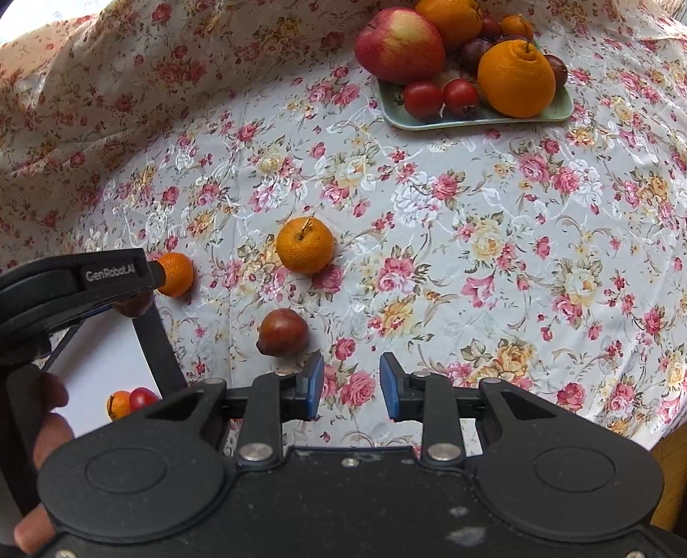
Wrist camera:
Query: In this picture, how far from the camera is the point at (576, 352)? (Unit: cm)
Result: 19.9
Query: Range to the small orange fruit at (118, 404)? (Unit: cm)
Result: 24.2
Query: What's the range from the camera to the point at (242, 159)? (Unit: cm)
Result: 28.4
